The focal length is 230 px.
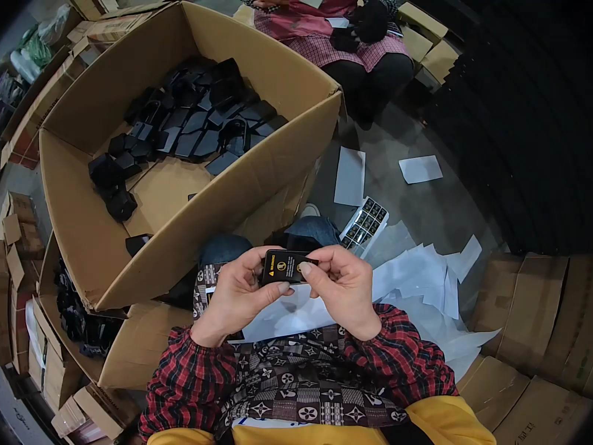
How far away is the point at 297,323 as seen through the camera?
1.168 ft

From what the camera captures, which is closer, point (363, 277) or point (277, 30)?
point (363, 277)

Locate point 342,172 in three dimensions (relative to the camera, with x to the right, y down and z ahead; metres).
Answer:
(0.178, -0.192, 0.853)

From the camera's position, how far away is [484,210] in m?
0.834

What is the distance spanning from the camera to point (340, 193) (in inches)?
33.01

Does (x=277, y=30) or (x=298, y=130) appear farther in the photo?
(x=277, y=30)

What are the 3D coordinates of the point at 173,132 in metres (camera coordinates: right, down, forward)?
(-0.325, -0.245, 0.511)

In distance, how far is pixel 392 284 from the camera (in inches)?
30.31

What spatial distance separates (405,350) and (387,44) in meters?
0.679

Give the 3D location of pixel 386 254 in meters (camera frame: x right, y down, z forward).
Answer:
(0.341, 0.116, 0.810)

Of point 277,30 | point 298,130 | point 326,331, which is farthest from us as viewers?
point 277,30

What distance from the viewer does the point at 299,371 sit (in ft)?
1.084

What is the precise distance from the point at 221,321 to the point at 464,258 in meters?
1.072

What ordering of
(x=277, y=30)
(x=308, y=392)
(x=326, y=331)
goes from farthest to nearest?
(x=277, y=30), (x=326, y=331), (x=308, y=392)

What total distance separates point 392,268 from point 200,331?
741mm

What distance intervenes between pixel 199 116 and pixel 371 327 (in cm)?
60.0

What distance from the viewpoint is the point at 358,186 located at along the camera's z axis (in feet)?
2.771

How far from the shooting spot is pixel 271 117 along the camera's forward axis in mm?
536

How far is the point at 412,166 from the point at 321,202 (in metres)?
0.450

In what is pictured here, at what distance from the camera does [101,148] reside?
0.549 meters

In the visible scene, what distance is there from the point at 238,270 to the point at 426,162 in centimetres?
98.7

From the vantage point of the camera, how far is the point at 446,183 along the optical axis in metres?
0.880

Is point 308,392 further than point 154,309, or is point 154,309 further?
point 154,309
